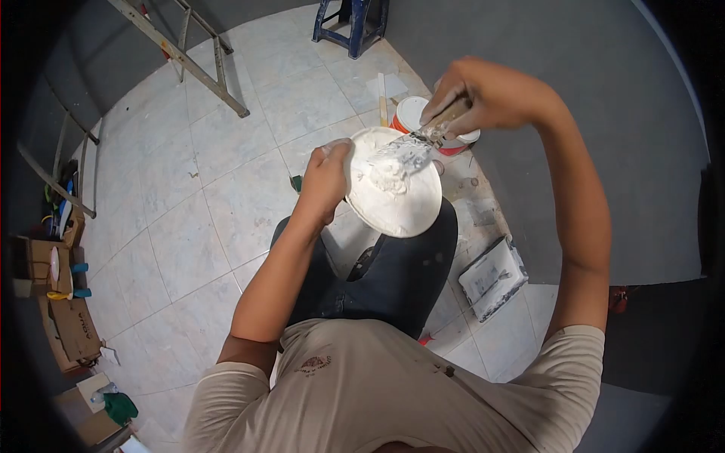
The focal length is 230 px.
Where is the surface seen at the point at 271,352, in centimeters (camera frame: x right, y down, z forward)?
(-15.9, 22.6, 33.6)

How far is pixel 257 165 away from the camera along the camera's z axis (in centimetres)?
89.1

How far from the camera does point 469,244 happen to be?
3.267 feet

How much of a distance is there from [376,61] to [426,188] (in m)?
1.09

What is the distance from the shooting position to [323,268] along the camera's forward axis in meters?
0.61

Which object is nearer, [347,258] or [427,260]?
[427,260]

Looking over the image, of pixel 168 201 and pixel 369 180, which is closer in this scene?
pixel 369 180

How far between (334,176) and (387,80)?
3.363 ft

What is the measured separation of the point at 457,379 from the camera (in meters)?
0.23

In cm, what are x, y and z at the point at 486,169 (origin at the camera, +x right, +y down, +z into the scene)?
(63.7, -27.3, 104.7)

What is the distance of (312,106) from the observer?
964 millimetres

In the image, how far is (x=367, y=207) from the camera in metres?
0.33

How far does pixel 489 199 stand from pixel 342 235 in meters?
0.75

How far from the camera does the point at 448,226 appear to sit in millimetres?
515

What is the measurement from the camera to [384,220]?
332mm

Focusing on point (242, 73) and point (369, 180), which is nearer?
point (369, 180)

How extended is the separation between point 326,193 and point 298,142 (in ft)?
2.48

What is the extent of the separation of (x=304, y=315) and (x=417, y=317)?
0.941 feet

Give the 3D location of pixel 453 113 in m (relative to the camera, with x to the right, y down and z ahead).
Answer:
(0.104, -0.125, 0.230)

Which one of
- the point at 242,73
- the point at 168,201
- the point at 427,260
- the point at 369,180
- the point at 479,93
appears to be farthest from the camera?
the point at 242,73

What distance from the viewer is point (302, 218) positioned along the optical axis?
28.5 cm

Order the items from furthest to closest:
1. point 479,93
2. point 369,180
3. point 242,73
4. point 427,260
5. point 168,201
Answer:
point 242,73
point 168,201
point 427,260
point 369,180
point 479,93

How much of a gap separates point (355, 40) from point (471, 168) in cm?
90.0
